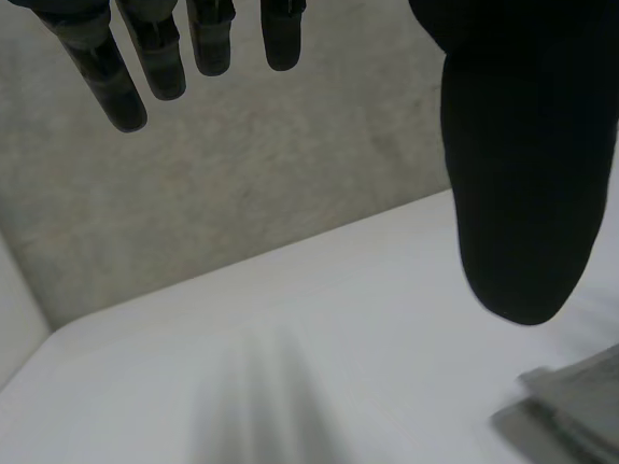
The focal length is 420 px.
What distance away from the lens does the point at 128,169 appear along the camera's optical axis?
0.62m

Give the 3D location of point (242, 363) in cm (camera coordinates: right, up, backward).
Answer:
(-6.3, -12.3, -39.4)

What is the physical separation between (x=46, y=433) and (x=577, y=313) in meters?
0.46

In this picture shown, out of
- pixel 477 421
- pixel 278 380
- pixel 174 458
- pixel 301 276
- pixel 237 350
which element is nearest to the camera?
pixel 477 421

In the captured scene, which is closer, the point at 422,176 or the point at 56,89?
the point at 56,89

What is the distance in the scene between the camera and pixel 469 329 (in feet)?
1.09

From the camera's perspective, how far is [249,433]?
301mm

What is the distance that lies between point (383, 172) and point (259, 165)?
0.20 metres

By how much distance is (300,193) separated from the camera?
68.1 centimetres

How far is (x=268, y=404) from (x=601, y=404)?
0.21 m

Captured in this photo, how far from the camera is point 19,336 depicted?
562 millimetres

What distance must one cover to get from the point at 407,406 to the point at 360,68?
1.731ft

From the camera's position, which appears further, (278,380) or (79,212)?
(79,212)

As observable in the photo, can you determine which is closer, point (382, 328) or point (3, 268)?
point (382, 328)

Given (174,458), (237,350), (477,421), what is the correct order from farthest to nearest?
(237,350)
(174,458)
(477,421)

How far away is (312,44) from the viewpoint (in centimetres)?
63.3

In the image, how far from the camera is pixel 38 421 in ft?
1.32

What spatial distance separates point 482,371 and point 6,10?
702 mm

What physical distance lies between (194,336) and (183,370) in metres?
0.07

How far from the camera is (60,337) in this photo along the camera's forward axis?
1.963 ft

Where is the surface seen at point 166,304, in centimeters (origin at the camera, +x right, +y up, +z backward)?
(-20.6, -10.4, -60.1)

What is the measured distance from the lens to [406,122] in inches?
27.12

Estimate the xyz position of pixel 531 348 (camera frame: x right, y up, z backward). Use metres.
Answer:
(0.151, -0.079, -0.290)
